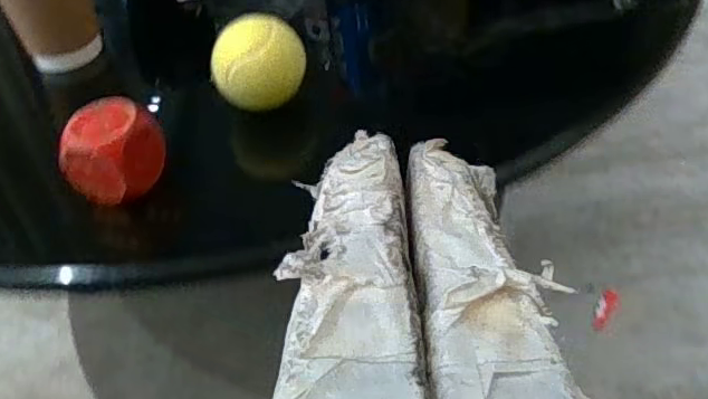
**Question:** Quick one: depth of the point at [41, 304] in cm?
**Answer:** 100.0

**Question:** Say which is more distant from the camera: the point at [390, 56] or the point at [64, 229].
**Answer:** point at [390, 56]

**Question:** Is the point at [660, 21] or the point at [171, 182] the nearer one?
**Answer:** point at [171, 182]

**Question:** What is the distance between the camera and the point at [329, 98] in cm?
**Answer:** 53.8

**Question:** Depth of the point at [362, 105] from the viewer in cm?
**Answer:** 52.6

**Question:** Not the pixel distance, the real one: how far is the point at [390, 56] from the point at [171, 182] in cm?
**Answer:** 20.5

